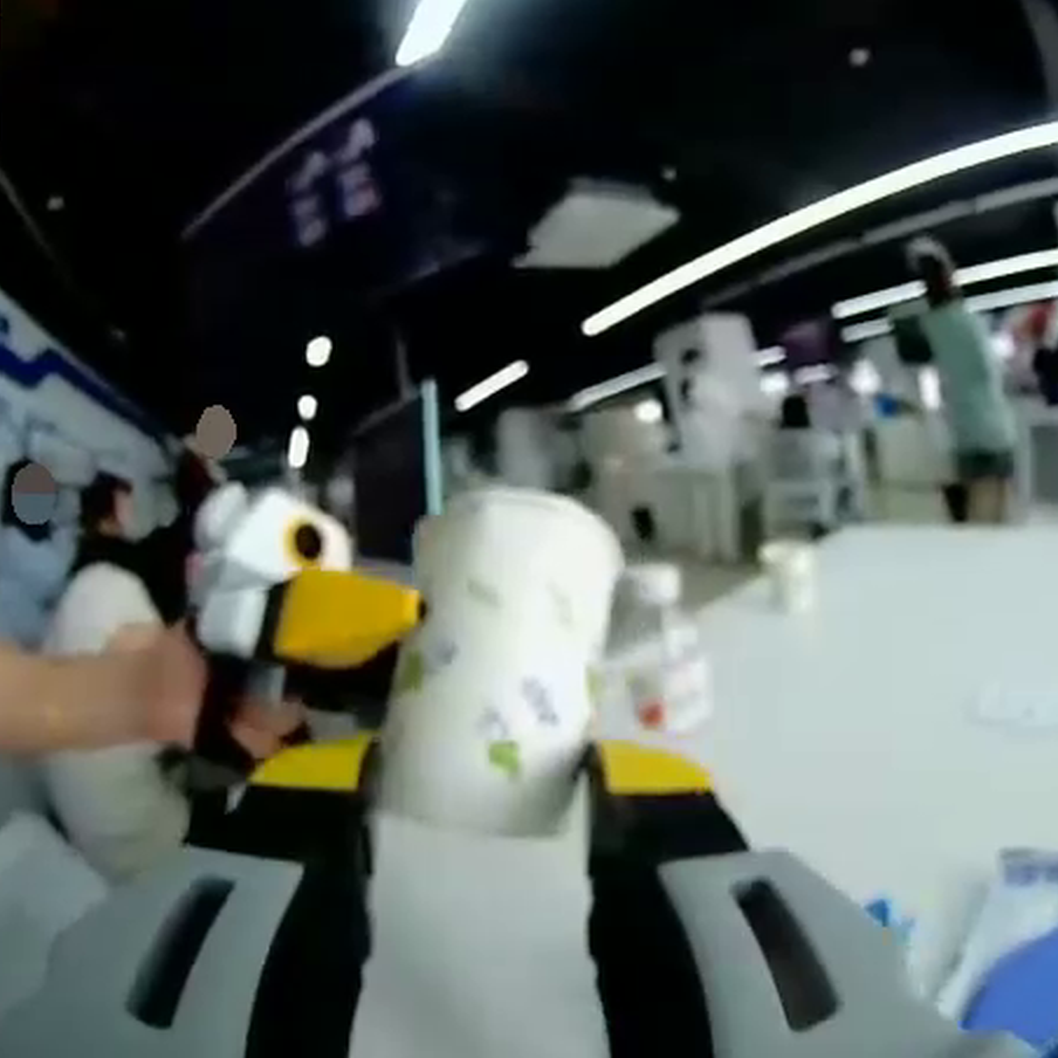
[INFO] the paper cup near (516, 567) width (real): 5 cm
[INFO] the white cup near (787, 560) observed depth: 56 cm
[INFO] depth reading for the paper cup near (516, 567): 12 cm
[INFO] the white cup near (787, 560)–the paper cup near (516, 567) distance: 60 cm
